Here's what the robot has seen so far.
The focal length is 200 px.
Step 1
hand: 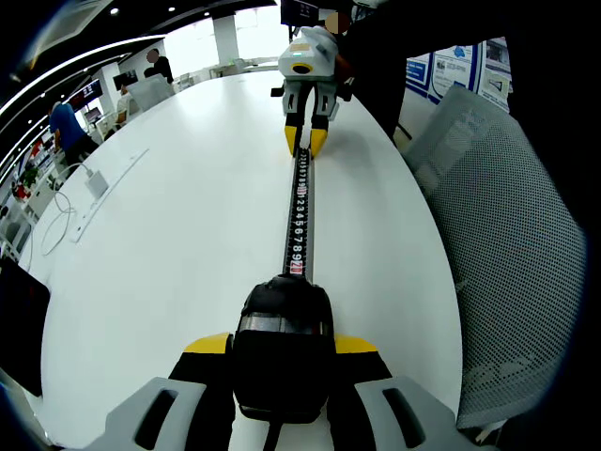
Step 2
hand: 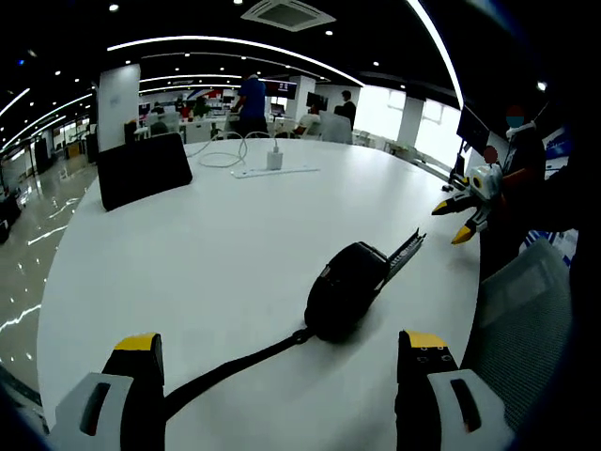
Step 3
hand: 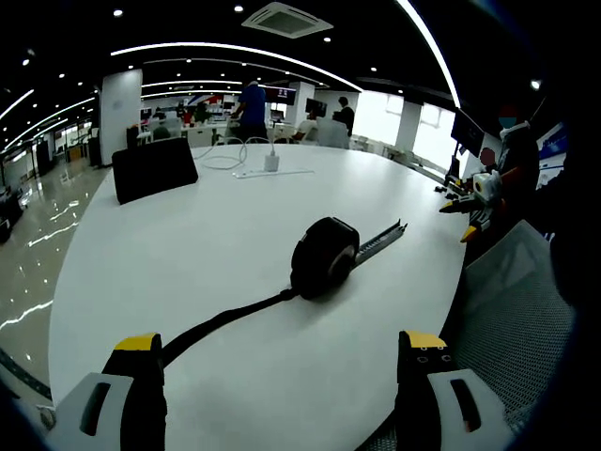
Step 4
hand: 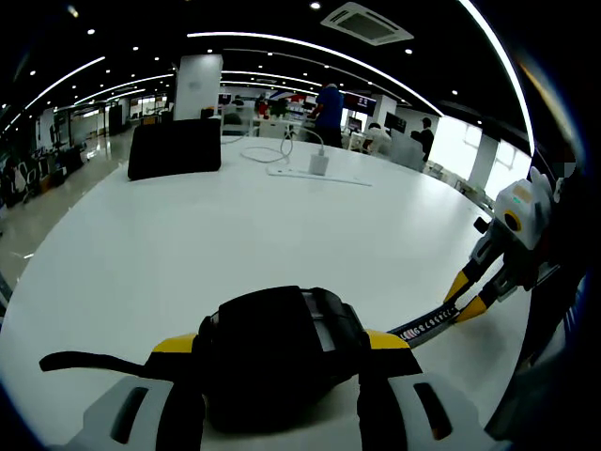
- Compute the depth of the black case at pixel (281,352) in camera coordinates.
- Close to 5.9 centimetres.
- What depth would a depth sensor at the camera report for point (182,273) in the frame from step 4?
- The camera is 17.5 centimetres from point (182,273) in the frame from step 4.
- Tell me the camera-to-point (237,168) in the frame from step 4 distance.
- 44.5 centimetres from the camera.
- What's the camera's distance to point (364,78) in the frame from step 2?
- Approximately 442.0 centimetres.
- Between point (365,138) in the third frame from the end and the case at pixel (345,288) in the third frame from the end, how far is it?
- Estimated: 567.8 centimetres.
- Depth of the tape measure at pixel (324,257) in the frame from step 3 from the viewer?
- 19.7 centimetres from the camera.
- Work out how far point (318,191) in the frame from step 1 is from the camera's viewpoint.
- Point (318,191) in the frame from step 1 sits about 24.5 centimetres away.
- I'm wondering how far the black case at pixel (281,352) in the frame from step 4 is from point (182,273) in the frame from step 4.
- I'd say 15.4 centimetres.
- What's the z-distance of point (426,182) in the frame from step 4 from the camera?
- Its depth is about 92.1 centimetres.
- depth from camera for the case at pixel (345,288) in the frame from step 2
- The case at pixel (345,288) in the frame from step 2 sits about 15.0 centimetres away.
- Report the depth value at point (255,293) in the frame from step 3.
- 22.5 centimetres or so.
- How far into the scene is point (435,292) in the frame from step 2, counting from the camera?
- Somewhere near 24.7 centimetres.
